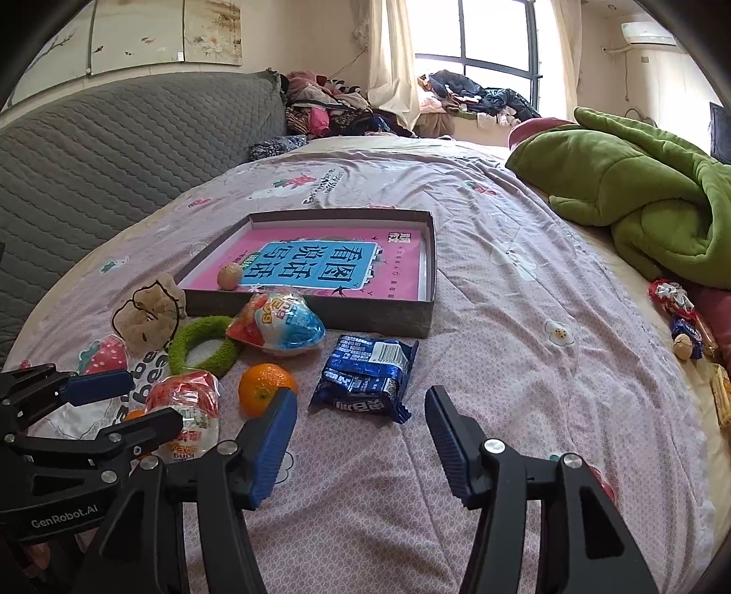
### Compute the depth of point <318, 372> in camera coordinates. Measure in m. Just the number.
0.21

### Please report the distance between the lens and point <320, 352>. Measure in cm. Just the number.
22

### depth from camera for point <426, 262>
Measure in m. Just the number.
0.32

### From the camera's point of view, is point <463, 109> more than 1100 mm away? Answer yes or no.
yes

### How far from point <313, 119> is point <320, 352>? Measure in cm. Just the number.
189

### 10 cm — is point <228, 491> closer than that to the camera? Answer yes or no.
yes

